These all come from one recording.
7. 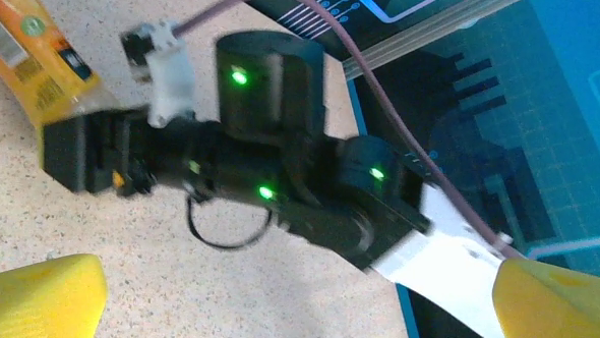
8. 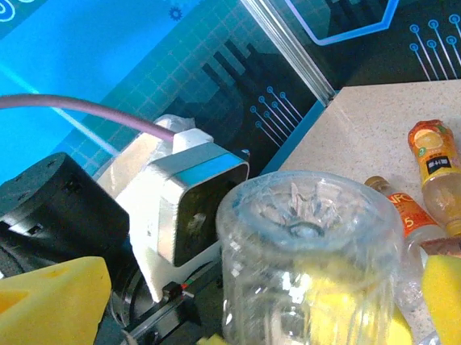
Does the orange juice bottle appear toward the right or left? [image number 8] right
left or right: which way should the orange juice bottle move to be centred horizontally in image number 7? right
